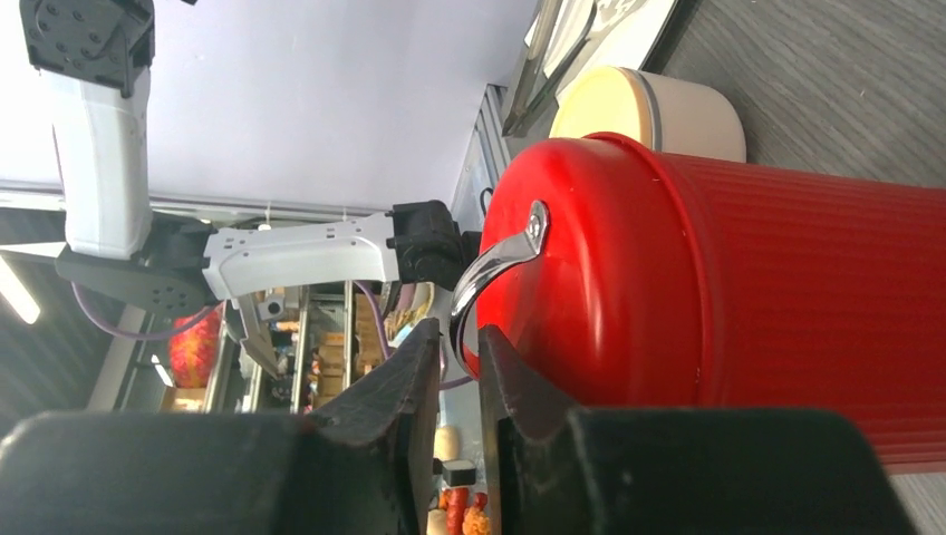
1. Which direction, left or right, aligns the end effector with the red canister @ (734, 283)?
right
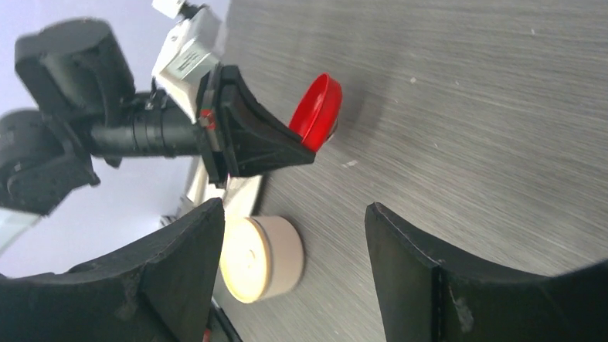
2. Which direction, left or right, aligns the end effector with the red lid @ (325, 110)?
right
